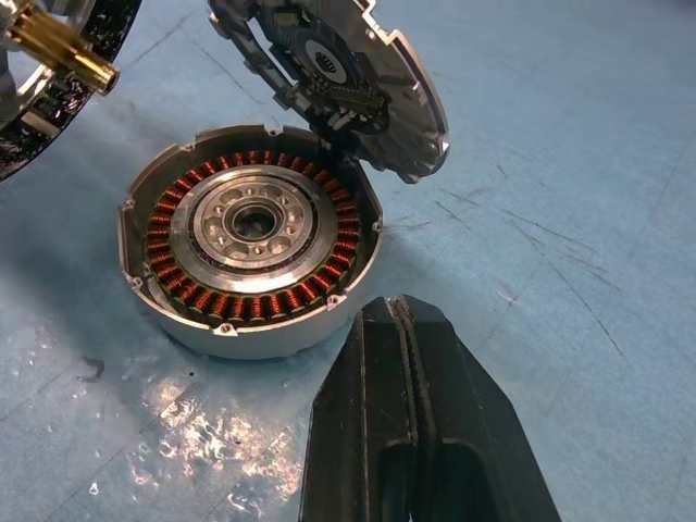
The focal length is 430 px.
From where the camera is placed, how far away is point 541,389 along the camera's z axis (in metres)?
0.165

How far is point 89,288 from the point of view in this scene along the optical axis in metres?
0.169

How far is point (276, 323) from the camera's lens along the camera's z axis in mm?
141

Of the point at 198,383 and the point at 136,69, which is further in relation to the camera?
the point at 136,69

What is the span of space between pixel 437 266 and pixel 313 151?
74 millimetres

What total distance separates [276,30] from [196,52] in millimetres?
151

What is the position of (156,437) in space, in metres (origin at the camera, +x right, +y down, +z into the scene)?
(-0.063, 0.059, 0.143)

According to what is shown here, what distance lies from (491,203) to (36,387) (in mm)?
205

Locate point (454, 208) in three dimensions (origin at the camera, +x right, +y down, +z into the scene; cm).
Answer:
(5.3, -2.7, 21.0)

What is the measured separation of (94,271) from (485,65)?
256mm

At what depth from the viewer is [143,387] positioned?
15.1 centimetres

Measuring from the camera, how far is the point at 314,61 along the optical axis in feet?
0.441

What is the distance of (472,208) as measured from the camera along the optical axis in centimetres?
21.1

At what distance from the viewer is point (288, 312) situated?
14.6 centimetres

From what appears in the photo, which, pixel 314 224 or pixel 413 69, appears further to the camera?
pixel 314 224

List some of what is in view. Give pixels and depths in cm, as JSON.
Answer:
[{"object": "motor housing", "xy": [253, 238], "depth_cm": 15.7}, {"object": "lid", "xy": [348, 77], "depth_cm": 12.8}]

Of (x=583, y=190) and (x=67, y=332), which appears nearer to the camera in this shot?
(x=67, y=332)

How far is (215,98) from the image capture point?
23.5cm
